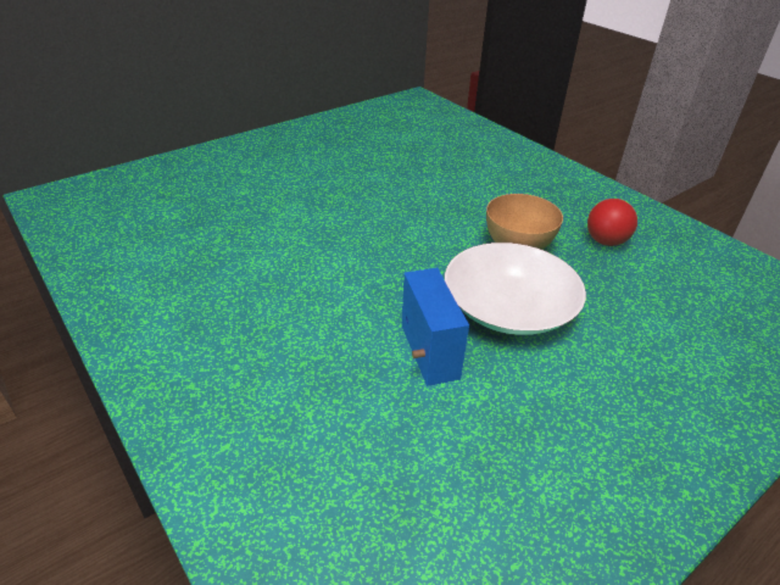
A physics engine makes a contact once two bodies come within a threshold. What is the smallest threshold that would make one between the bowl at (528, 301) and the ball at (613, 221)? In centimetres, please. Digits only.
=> 10.5
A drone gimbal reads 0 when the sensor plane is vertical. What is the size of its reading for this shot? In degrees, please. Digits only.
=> 40
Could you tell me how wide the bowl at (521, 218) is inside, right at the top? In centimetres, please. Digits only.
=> 10.1
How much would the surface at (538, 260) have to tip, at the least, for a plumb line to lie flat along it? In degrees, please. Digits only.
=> 35
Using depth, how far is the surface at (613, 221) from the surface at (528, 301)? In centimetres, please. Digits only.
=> 18.1
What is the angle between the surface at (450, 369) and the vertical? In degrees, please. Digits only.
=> 0
